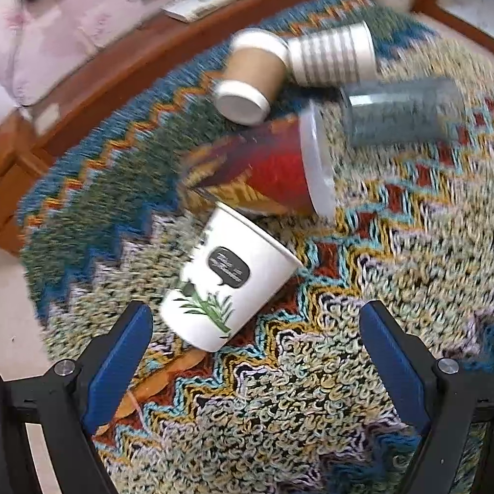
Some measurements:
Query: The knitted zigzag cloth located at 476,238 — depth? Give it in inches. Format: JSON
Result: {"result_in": 8.1}
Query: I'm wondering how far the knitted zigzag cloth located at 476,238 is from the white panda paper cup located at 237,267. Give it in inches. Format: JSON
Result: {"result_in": 7.9}
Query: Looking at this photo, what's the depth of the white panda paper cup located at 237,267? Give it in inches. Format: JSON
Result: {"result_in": 7.0}
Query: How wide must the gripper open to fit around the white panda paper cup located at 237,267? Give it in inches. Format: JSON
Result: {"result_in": 2.1}
